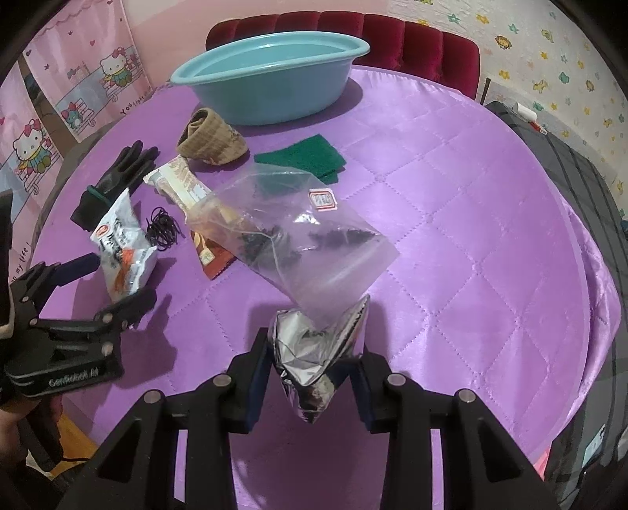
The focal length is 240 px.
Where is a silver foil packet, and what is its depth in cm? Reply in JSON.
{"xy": [313, 360], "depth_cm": 8.8}
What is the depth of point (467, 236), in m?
0.171
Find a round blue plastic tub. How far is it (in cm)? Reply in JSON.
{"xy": [271, 78], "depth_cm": 17.9}
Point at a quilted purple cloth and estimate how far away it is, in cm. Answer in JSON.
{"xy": [481, 305], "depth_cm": 14.6}
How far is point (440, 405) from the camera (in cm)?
6.5
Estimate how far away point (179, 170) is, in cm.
19.7
